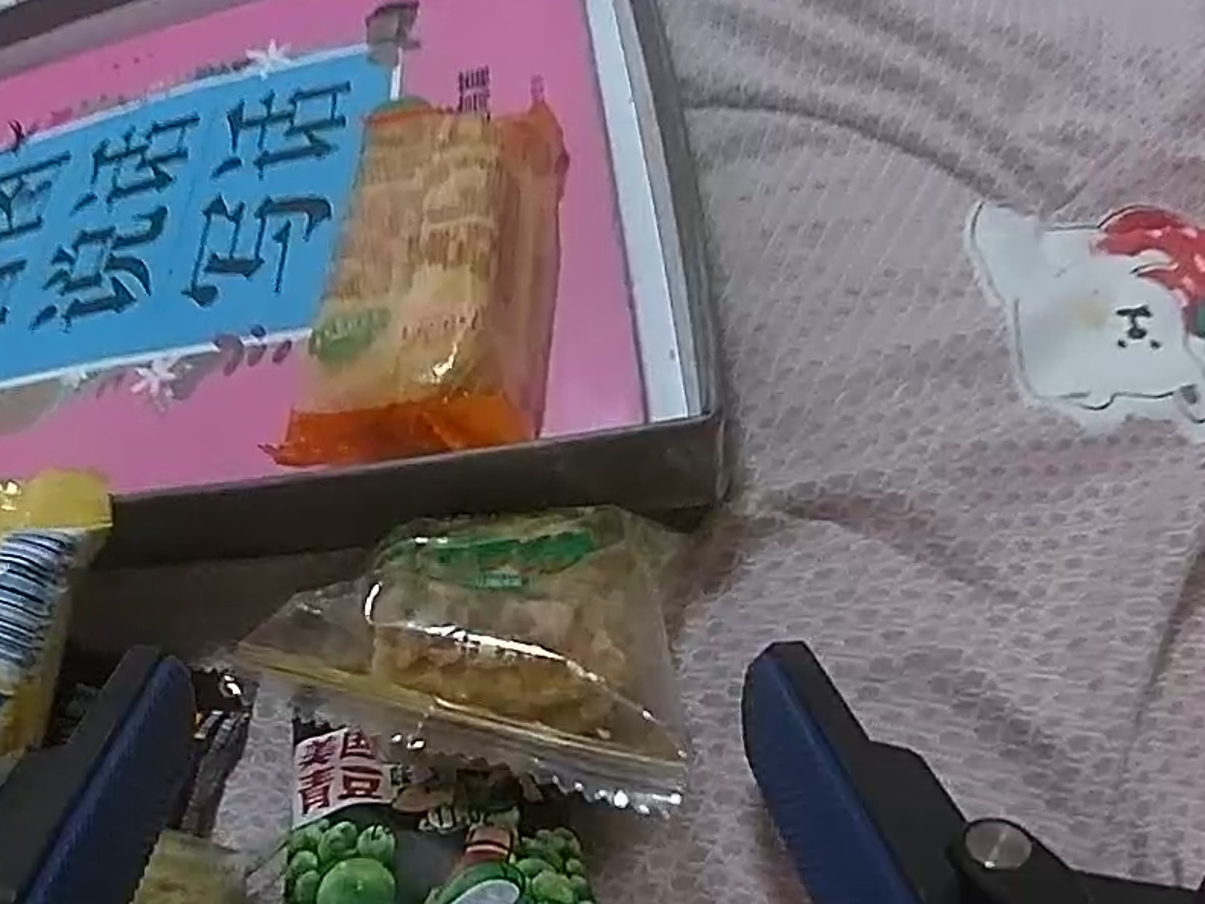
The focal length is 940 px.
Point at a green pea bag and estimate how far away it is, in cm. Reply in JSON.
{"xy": [422, 881], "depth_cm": 12.1}
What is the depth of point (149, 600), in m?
0.185
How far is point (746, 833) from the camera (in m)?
0.130
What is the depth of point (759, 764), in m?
0.110
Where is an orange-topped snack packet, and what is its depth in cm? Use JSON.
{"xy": [429, 340], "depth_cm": 17.2}
